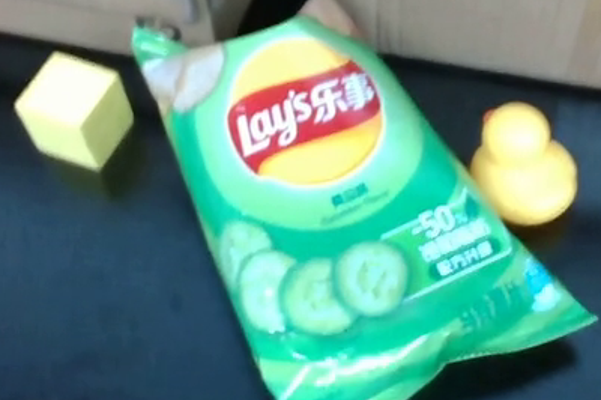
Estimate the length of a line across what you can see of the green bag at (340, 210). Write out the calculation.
True span ≈ 15.7 cm
Endpoints: (251, 34), (427, 381)
Span in pixels = √((427 − 251)² + (381 − 34)²) = 389 px
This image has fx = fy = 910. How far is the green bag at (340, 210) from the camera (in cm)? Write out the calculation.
Distance = focal length × true span ÷ span in pixels = 910 × 15.7 ÷ 389 = 36.7 cm
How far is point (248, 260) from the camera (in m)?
0.353
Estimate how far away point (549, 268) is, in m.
0.404
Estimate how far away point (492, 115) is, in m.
0.408
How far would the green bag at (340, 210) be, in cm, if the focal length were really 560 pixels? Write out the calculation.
Distance = focal length × true span ÷ span in pixels = 560 × 15.7 ÷ 389 = 22.6 cm
